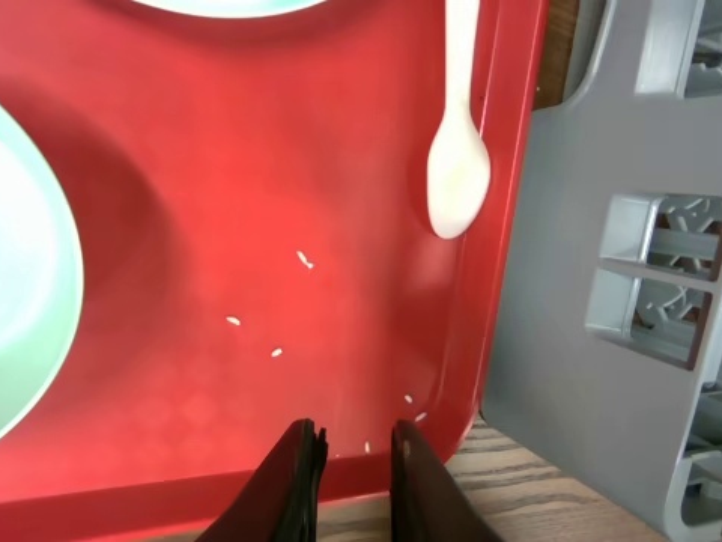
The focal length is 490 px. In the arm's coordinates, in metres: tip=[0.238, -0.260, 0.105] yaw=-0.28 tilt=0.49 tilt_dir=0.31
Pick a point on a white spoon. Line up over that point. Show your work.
White spoon: at (458, 163)
Spot straight below the gripper: (241, 305)
Gap right in the picture ≈ 0.094 m
Gap up in the picture ≈ 0.058 m
Picture right, in the arm's axes = (cos(yaw), sin(yaw)) = (cos(-0.28), sin(-0.28)) = (0.961, -0.276)
Picture up, in the arm's axes = (-sin(yaw), cos(yaw)) = (0.276, 0.961)
Move = gap right · picture right + gap up · picture up = 0.094 · (0.961, -0.276) + 0.058 · (0.276, 0.961) = (0.106, 0.030) m
Goal = tip + move = (0.238, -0.260) + (0.106, 0.030) = (0.344, -0.230) m
Length of the move = √(0.106² + 0.030²) = 0.110 m
Lined up before the move (within 0.02 m)? 0.110 ≥ 0.02, so no
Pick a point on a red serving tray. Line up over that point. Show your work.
Red serving tray: at (230, 134)
Spot straight below the gripper: (241, 305)
Gap right in the picture ≈ -0.003 m
Gap up in the picture ≈ 0.067 m
Picture right, in the arm's axes = (cos(yaw), sin(yaw)) = (cos(-0.28), sin(-0.28)) = (0.961, -0.276)
Picture up, in the arm's axes = (-sin(yaw), cos(yaw)) = (0.276, 0.961)
Move = gap right · picture right + gap up · picture up = -0.003 · (0.961, -0.276) + 0.067 · (0.276, 0.961) = (0.016, 0.065) m
Goal = tip + move = (0.238, -0.260) + (0.016, 0.065) = (0.254, -0.195) m
Length of the move = √(0.016² + 0.065²) = 0.067 m
Lined up before the move (within 0.02 m)? 0.067 ≥ 0.02, so no
